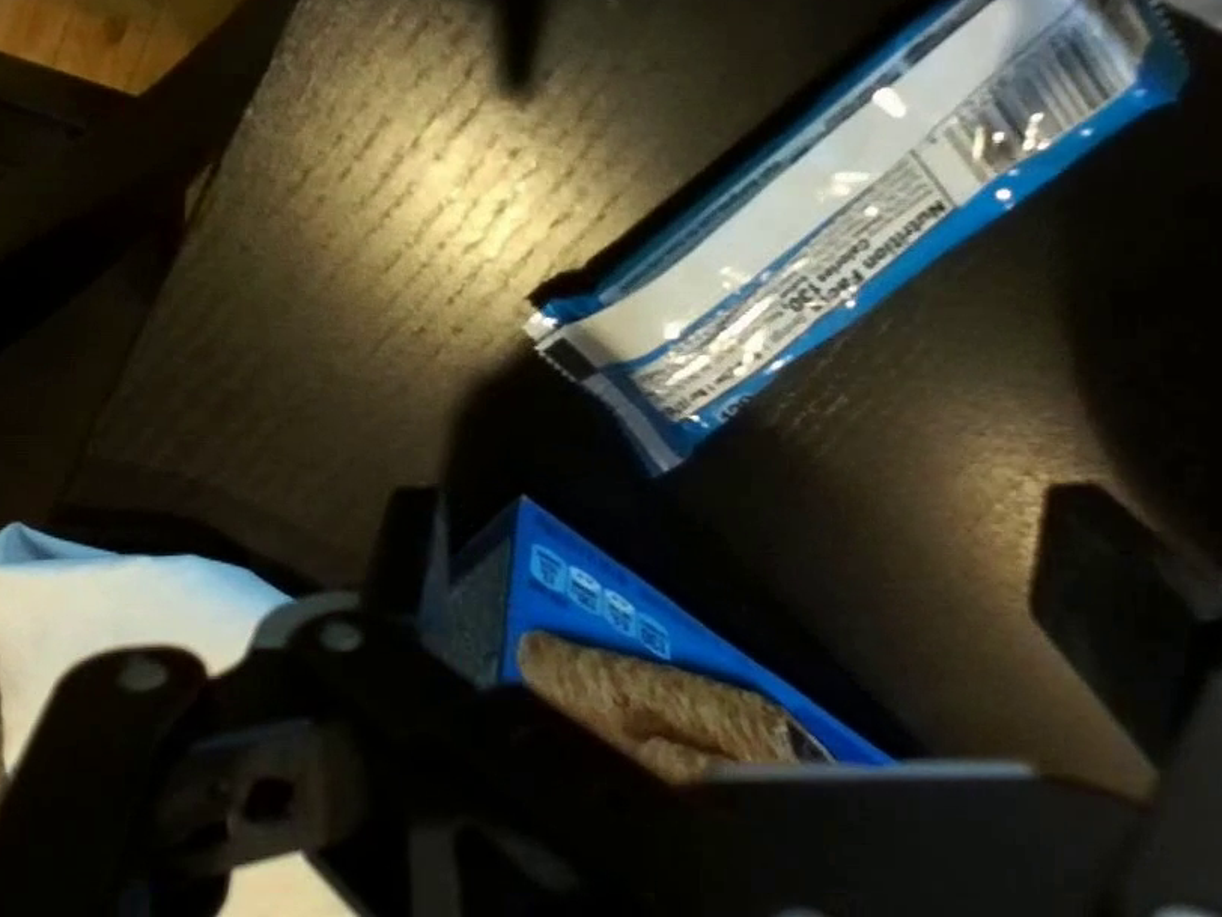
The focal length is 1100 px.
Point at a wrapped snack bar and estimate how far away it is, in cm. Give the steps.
Location: (858, 208)
Edge pixels: (803, 118), (916, 272)
Apparent size = sqrt((916 - 803)^2 + (272 - 118)^2) = 191 px
Actual size ≈ 4.2 cm
Distance = focal length * actual size / apparent size = 1100 * 4.2 / 191 = 24.2 cm
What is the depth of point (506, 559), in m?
0.27
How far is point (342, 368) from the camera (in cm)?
27.4
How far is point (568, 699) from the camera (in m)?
0.24
